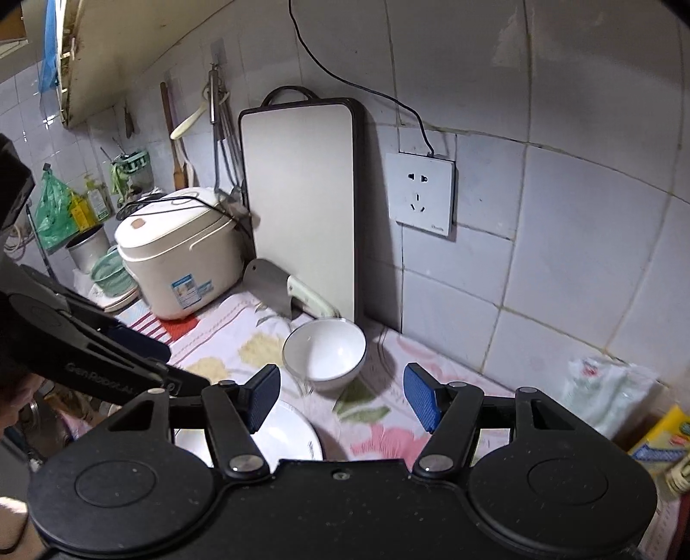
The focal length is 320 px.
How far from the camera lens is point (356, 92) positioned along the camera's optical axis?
0.331 m

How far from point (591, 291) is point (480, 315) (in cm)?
15.7

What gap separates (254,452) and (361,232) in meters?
0.390

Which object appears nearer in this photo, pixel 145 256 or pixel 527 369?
pixel 527 369

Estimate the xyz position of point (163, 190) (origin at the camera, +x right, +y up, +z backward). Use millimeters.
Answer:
(-636, 394, -974)

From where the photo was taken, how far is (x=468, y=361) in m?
0.451

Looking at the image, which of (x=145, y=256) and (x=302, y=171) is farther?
(x=145, y=256)

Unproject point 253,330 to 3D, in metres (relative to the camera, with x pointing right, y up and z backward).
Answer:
(-0.159, -0.055, -0.566)

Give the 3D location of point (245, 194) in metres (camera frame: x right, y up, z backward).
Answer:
(-0.181, 0.200, -0.566)

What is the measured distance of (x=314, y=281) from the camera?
0.524 metres

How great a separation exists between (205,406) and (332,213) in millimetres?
382

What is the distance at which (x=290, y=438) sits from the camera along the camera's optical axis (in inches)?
14.44

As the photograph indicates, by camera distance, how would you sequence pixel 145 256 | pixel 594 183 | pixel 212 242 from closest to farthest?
pixel 594 183 < pixel 145 256 < pixel 212 242

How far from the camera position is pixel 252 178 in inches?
20.86

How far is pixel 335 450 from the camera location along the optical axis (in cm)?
37.8

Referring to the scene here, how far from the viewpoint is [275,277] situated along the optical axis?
0.575 metres

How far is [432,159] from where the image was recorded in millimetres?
318

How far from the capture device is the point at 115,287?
26.76 inches

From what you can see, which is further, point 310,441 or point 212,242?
point 212,242

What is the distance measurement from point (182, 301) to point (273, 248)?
0.703 ft

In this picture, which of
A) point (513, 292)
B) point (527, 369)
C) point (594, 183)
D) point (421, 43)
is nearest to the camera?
point (594, 183)

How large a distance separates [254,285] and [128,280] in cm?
38.5

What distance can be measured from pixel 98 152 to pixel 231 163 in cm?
135.7
